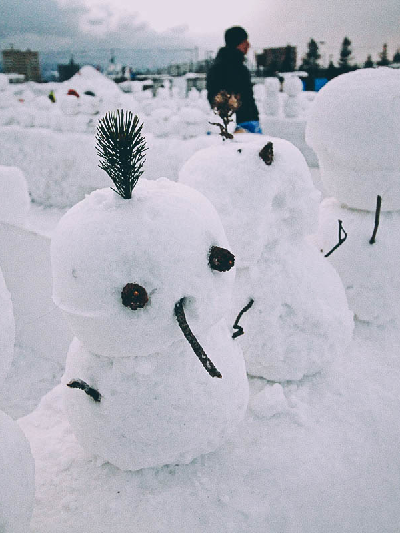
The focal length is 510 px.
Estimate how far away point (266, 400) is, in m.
1.549
